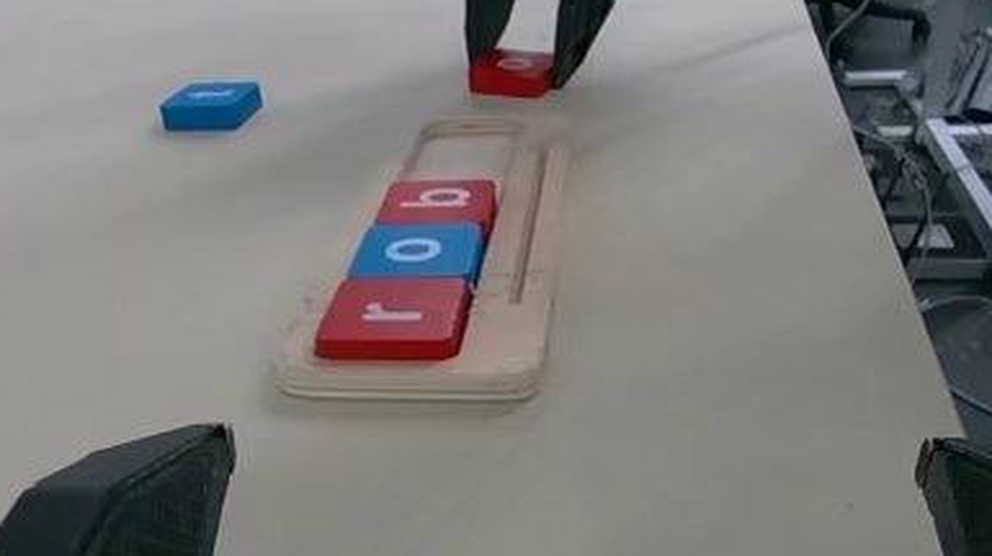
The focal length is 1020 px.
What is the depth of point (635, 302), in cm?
25.8
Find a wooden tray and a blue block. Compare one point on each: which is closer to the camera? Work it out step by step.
Wooden tray: at (498, 364), depth ≈ 22.2 cm
Blue block: at (207, 106), depth ≈ 37.7 cm
Comparison: 22.2 < 37.7
Answer: wooden tray
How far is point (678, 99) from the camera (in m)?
0.38
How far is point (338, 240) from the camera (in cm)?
27.9
